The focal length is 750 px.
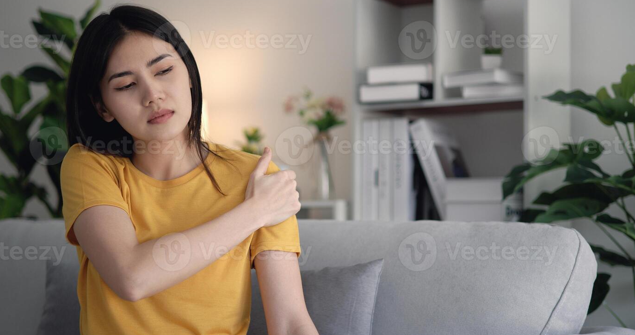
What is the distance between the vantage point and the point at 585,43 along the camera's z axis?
8.90 ft

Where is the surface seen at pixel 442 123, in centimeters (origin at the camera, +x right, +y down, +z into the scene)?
(48, -17, 291)

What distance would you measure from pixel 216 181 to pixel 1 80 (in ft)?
8.18

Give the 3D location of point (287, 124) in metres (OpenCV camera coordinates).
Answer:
(-0.13, -0.19, 3.38)

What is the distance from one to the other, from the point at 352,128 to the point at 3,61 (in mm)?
2399

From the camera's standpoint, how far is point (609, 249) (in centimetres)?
262

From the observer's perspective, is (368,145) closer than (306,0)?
Yes

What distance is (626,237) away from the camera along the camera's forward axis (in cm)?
261

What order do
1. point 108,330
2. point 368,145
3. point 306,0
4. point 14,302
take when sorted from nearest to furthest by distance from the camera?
point 108,330, point 14,302, point 368,145, point 306,0

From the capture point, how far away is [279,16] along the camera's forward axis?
341cm

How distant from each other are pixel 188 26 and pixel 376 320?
2.40m

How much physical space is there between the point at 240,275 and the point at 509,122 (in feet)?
5.79

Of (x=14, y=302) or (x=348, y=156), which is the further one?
(x=348, y=156)

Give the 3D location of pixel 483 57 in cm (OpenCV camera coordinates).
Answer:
(57, -38, 261)

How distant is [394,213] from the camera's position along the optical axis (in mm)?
2721

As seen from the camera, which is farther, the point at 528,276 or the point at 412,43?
the point at 412,43

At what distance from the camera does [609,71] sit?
267cm

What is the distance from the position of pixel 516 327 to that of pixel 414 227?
340 millimetres

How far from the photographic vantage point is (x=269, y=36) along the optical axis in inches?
135

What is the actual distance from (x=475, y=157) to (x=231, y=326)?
5.80 ft

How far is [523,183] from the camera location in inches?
89.0

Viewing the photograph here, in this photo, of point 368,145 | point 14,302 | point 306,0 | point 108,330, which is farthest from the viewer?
point 306,0

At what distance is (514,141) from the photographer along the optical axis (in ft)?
9.29
